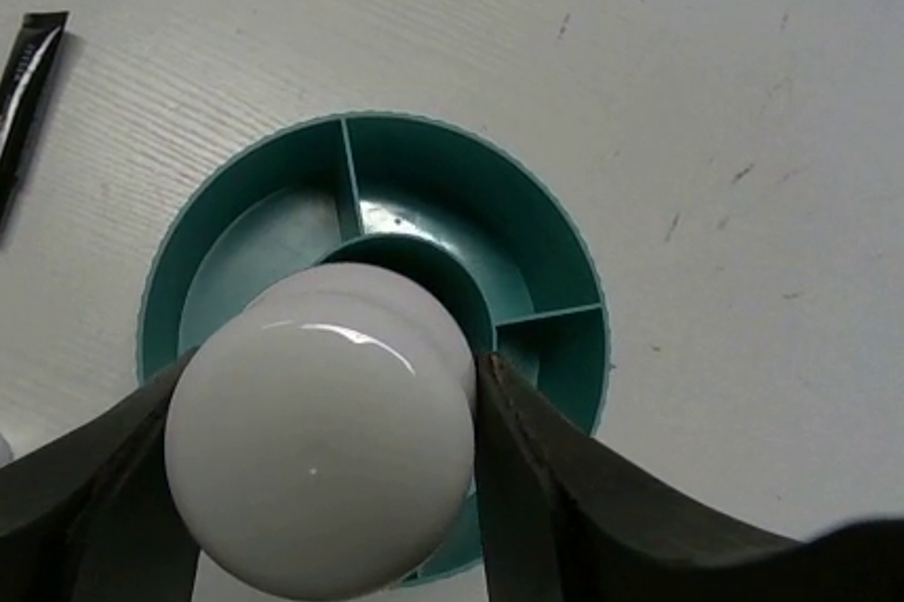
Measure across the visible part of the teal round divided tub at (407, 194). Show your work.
True span ≈ 13.8 cm
Edge pixels: (168, 235), (599, 284)
Span in the image = √((599 - 168)² + (284 - 235)²) = 434 px
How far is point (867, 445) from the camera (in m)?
0.372
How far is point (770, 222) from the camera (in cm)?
37.9
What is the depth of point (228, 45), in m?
0.359
